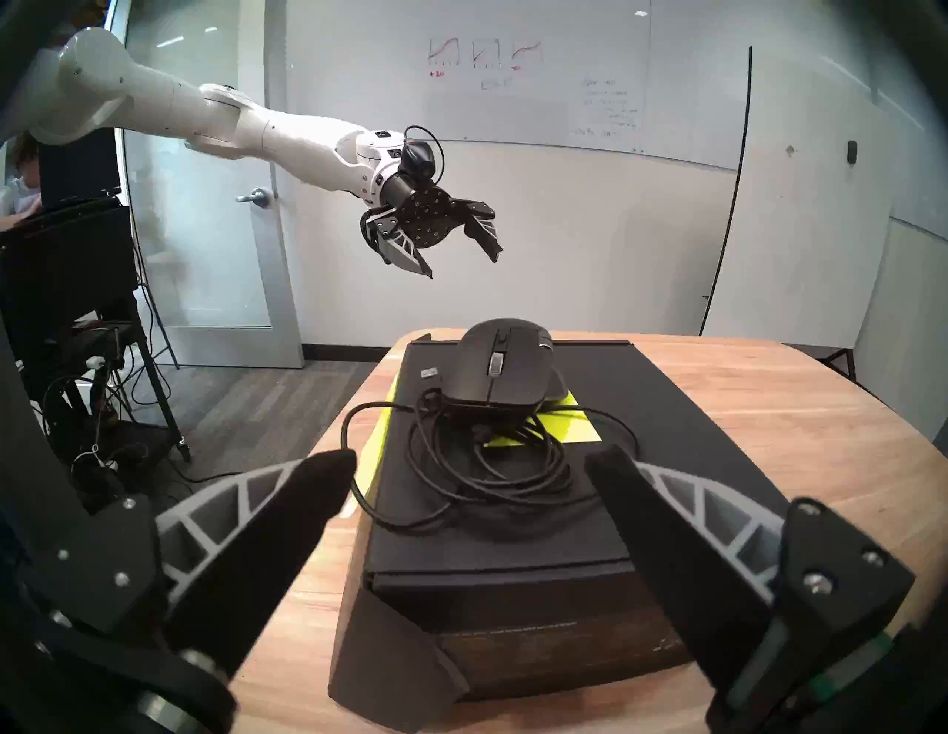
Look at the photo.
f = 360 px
How wide is the mouse located at (501, 373), so I know how far to open the claw?

6cm

What is the depth value of the mouse located at (501, 373)?

19cm

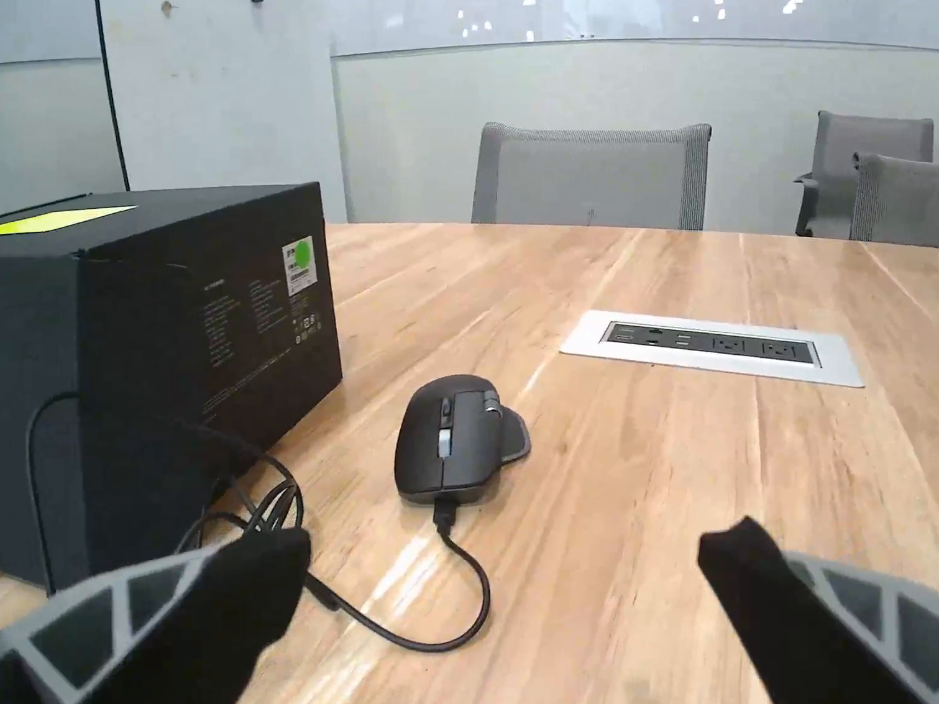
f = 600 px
What is the depth value of the mouse located at (463, 435)?

33cm

